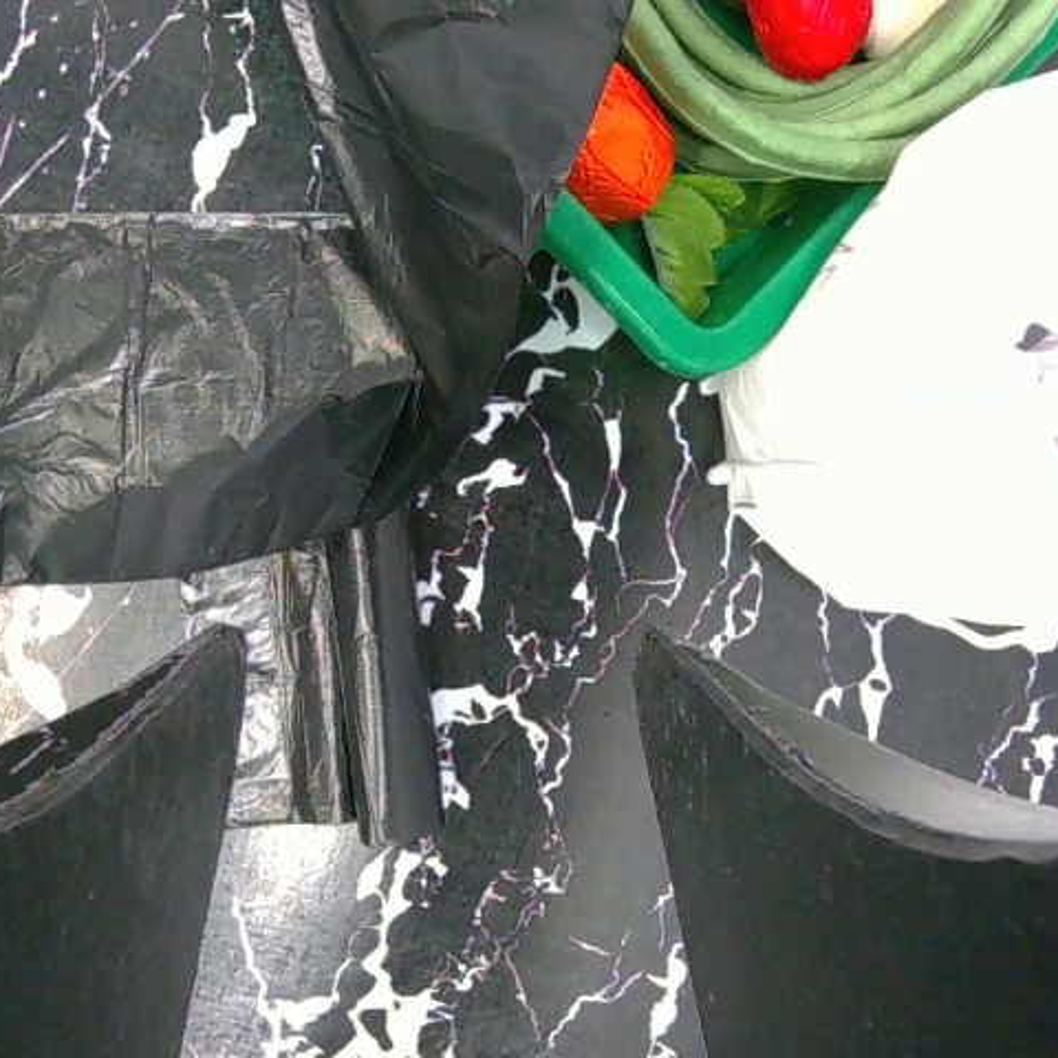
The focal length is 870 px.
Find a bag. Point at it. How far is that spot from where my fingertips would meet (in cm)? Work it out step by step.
Where the fingertips would meet: pixel (443, 651), depth ~ 14.9 cm
Bag: pixel (937, 435), depth ~ 20.1 cm
Ahead = object depth - fingertip depth = 20.1 - 14.9 = 5.2 cm
Right of the fingertips ~ 11.5 cm
Down from the fingertips ~ -4.3 cm
Distance = sqrt(ahead**2 + right**2 + down**2) = sqrt(5.2**2 + 11.5**2 + (-4.3)**2) = 13.3 cm
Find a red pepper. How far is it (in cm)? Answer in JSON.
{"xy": [624, 166], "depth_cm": 22.9}
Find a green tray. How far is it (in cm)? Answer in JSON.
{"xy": [770, 265], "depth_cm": 23.1}
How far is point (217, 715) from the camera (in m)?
0.130
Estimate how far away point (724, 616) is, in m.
0.295
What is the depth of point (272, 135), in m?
0.274
